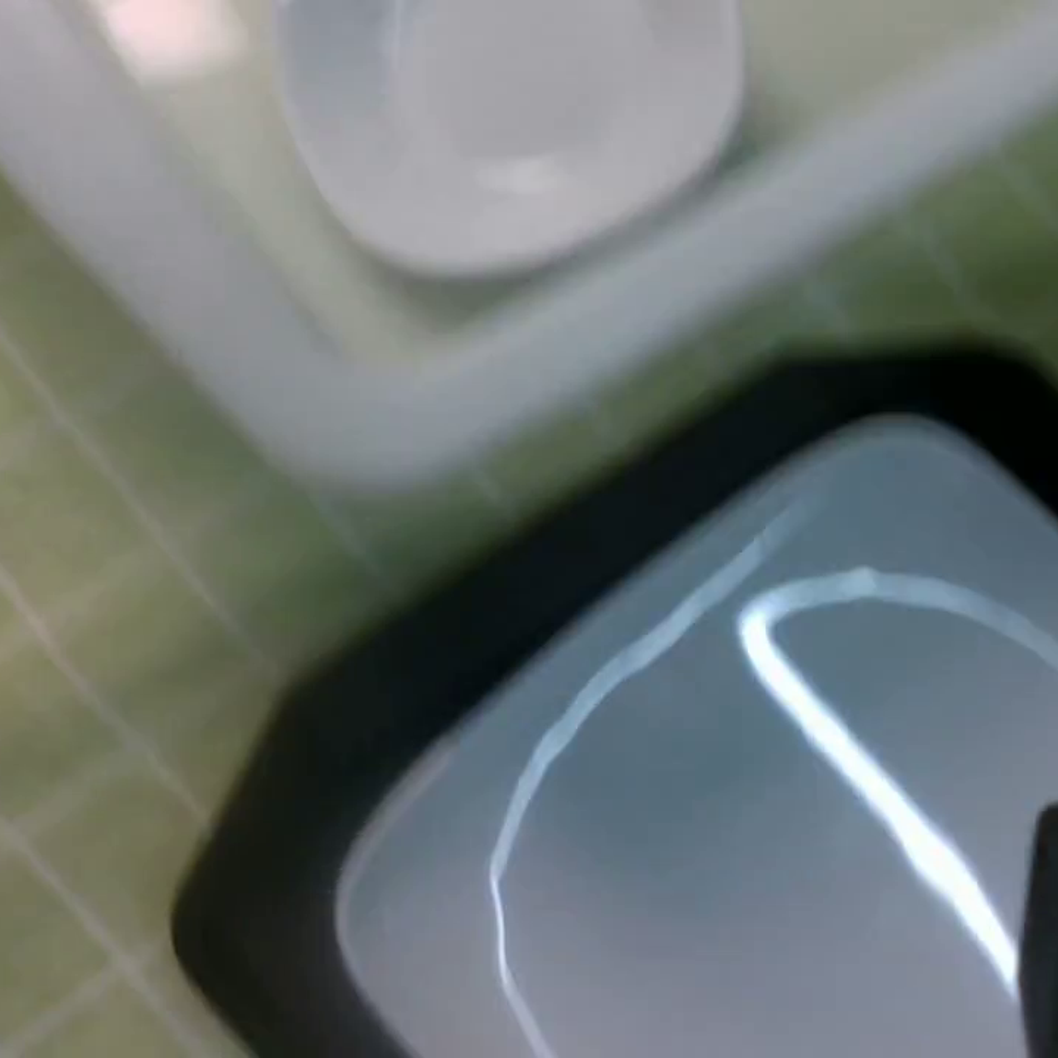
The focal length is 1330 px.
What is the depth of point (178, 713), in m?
0.365
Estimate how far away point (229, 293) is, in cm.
24.0
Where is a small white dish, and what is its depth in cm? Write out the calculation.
Location: (503, 119)
Edge pixels: (296, 138), (729, 138)
Span in pixels = 729 − 296 = 433 px
Physical span ≈ 12.5 cm
Depth = focal length × physical span ÷ span in pixels = 1330 × 12.5 ÷ 433 = 38.4 cm
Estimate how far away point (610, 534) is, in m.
0.361
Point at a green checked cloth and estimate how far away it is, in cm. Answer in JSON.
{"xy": [19, 585], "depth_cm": 36.1}
